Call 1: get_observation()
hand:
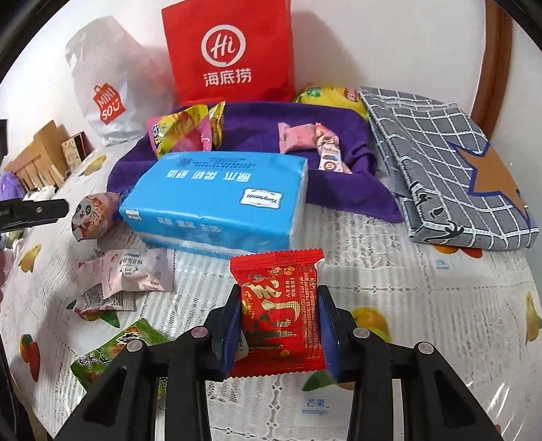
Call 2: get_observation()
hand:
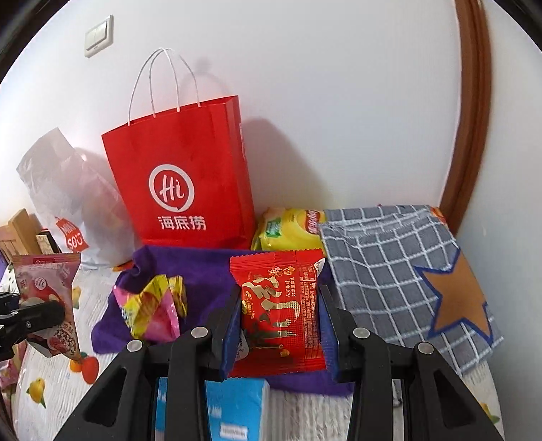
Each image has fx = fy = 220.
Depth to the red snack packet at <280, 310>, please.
About 98 mm
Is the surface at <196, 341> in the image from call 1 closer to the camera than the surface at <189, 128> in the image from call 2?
Yes
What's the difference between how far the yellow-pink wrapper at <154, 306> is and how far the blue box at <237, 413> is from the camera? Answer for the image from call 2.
About 116 mm
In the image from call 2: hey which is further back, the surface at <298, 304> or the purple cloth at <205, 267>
The purple cloth at <205, 267>
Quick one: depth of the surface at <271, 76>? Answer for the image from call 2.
About 325 mm
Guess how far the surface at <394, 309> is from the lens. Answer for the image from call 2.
About 256 mm
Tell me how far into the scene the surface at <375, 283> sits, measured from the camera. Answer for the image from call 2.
About 293 mm
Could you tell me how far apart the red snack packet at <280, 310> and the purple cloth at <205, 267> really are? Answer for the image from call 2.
About 305 mm
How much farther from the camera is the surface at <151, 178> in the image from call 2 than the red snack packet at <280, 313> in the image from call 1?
211 mm
